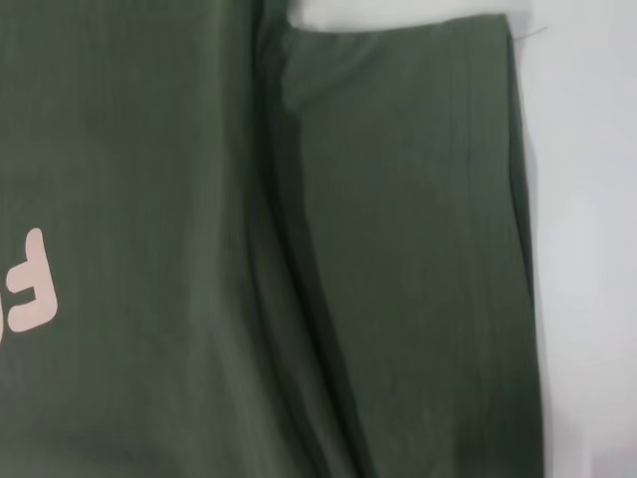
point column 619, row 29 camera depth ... 192 mm
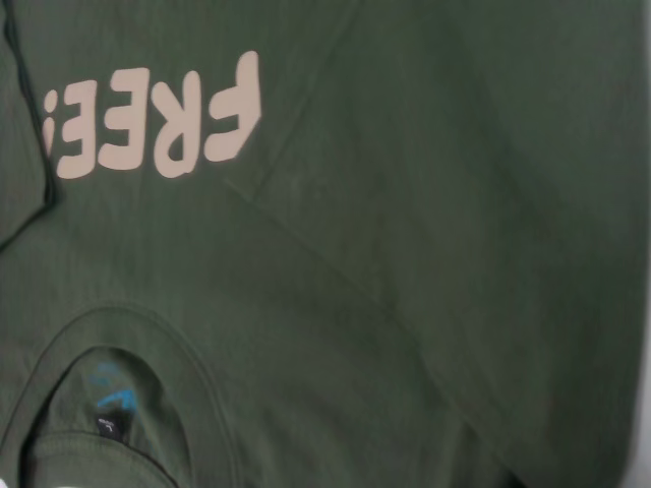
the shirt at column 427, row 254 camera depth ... 215 mm
